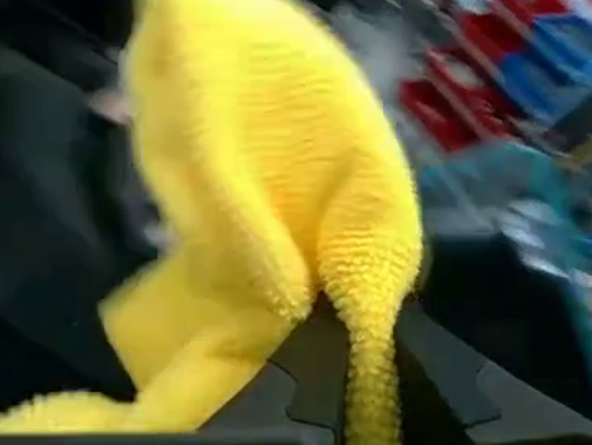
From the viewpoint of this photo, the yellow cloth at (350, 301) is 8.6 cm away.
Between the surface at (0, 248) and the yellow cloth at (350, 301), the distance is 9.3 cm.
The nearer to the camera, of the surface at (0, 248) and the surface at (418, 400), is the surface at (418, 400).
The distance between the lens and the surface at (443, 349) is 7.7 cm.
As the crow flies, the surface at (332, 203) to the surface at (418, 400) is 3.7 cm.
